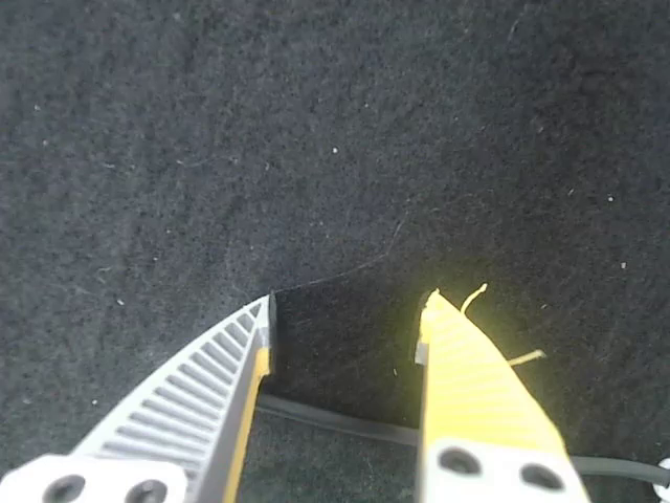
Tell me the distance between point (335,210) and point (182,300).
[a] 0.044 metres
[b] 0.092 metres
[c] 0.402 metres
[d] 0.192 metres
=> [a]
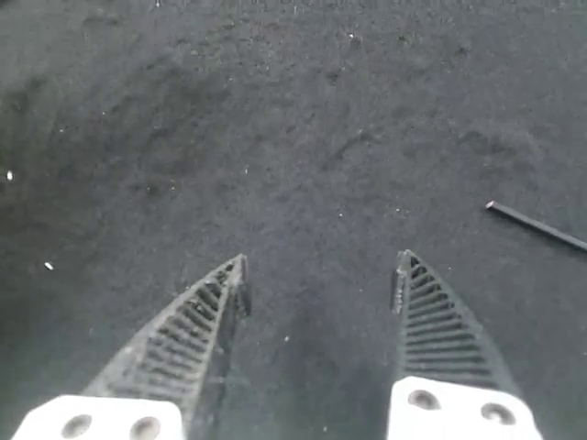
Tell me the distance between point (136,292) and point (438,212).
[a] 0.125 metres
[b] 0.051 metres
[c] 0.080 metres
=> [a]
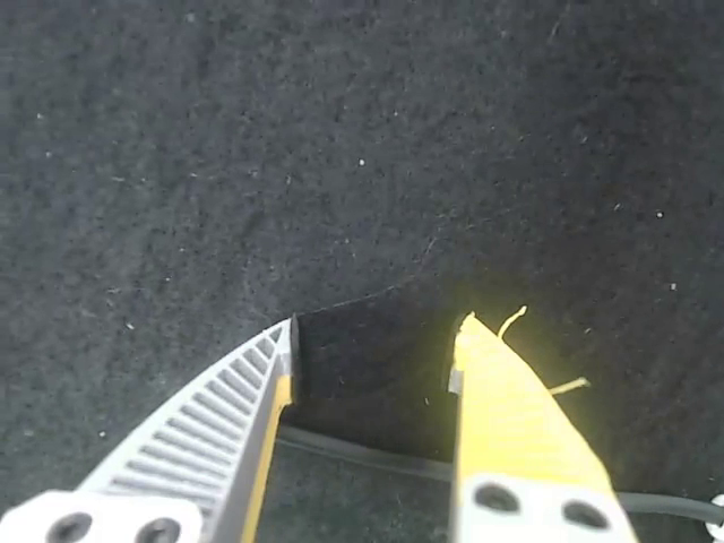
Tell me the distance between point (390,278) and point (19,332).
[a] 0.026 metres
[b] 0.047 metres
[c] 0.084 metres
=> [c]
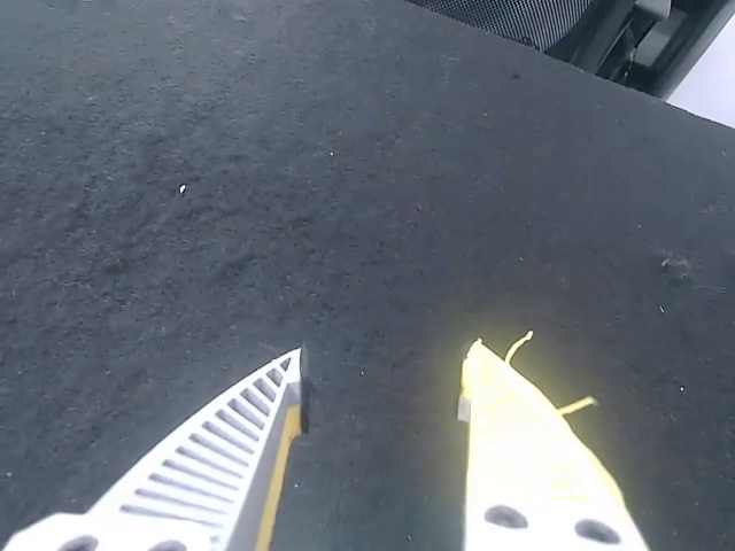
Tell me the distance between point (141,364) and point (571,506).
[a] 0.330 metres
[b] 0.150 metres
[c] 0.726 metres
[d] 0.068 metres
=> [b]
